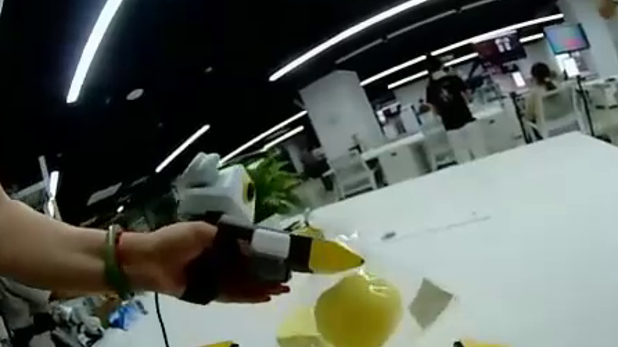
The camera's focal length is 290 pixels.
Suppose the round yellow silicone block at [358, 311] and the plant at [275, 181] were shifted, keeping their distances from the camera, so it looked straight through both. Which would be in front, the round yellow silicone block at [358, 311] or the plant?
The round yellow silicone block.
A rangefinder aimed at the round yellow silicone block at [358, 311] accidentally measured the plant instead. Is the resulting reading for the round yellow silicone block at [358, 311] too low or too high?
Too high.
